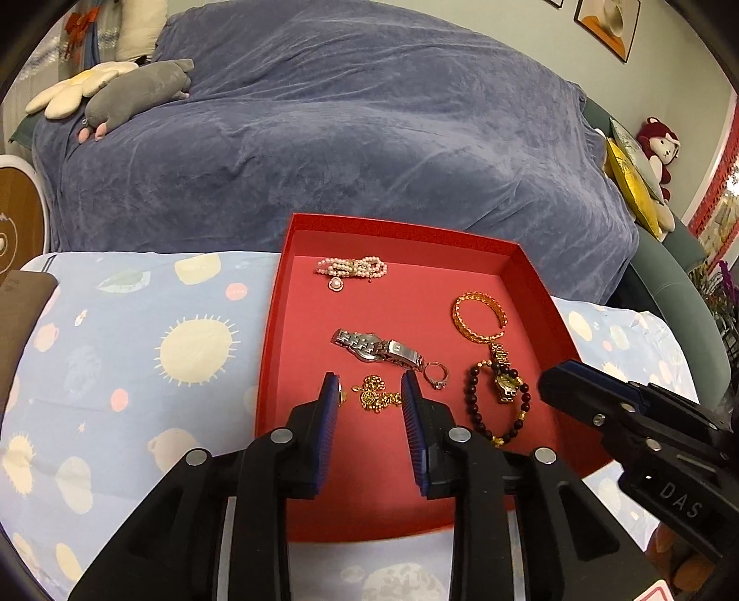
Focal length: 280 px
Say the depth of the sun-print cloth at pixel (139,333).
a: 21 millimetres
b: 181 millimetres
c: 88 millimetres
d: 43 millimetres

b

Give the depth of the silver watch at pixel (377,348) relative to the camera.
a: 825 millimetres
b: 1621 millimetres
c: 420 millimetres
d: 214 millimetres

d

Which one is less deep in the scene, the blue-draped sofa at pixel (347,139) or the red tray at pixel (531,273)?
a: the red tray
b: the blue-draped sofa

a

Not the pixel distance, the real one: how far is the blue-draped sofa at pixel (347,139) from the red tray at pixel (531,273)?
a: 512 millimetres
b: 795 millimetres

a

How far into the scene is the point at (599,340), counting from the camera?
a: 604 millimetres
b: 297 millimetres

b

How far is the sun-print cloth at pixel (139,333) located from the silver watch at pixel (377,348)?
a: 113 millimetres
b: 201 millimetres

b

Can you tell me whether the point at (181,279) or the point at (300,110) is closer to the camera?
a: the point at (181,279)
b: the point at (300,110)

a

